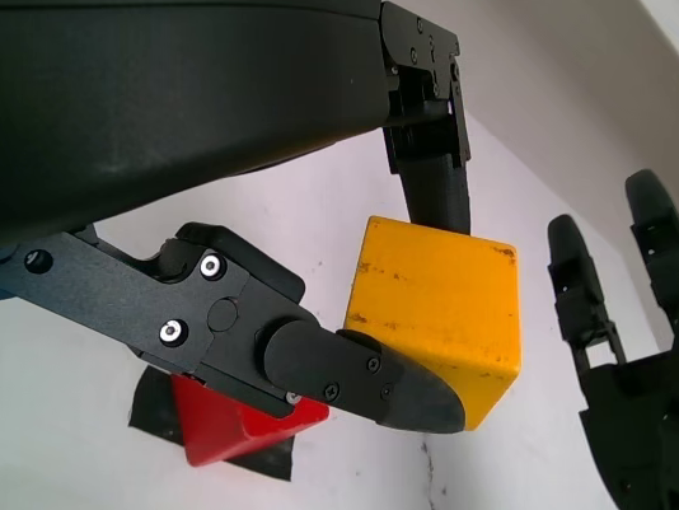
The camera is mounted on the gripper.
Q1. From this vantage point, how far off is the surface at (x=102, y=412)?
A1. About 20.2 cm.

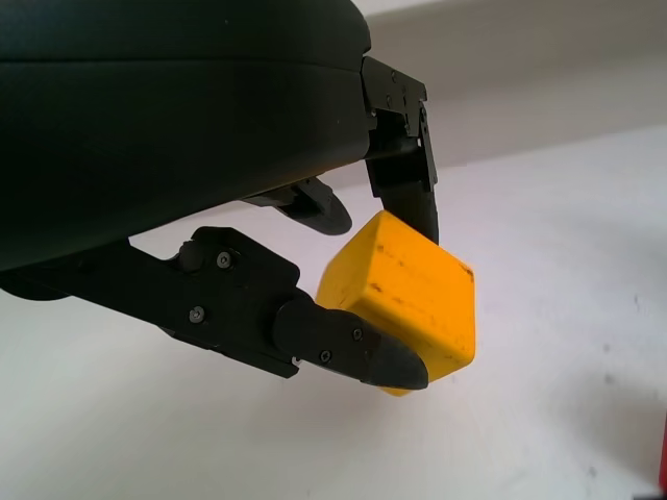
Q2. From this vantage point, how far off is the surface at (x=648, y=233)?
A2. About 28.3 cm.

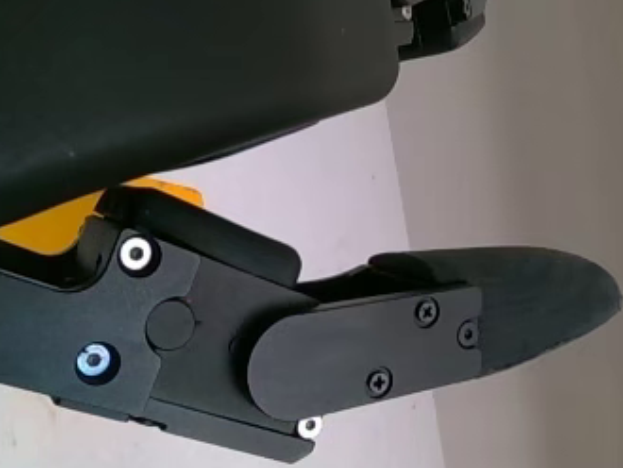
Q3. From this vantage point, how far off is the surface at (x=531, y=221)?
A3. About 62.4 cm.

